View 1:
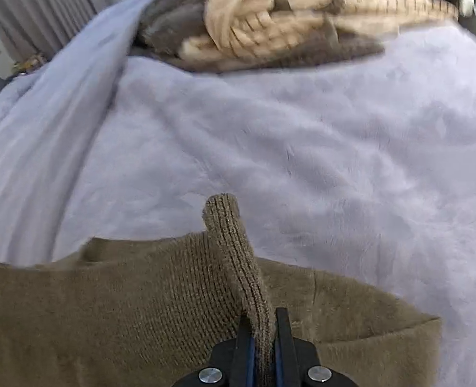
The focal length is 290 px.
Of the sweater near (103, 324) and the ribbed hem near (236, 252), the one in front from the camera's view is the ribbed hem.
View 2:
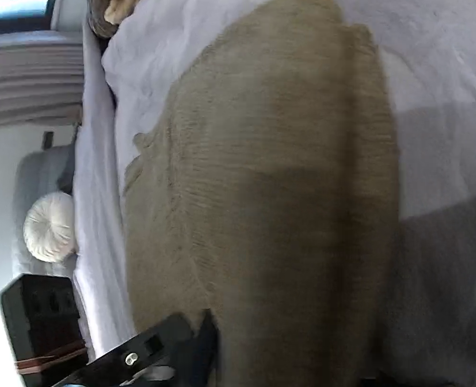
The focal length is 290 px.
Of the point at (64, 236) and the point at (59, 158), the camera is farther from the point at (59, 158).
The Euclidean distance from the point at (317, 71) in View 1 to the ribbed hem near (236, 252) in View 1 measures 12.6 in.
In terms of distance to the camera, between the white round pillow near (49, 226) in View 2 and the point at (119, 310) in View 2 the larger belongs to the white round pillow near (49, 226) in View 2.
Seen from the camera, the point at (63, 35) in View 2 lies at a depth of 50.6 in.
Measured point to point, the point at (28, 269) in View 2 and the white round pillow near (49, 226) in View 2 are 11.9 in apart.
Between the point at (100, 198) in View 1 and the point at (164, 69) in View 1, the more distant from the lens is the point at (164, 69) in View 1.
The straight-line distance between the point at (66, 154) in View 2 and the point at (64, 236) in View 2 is 22.9 in.
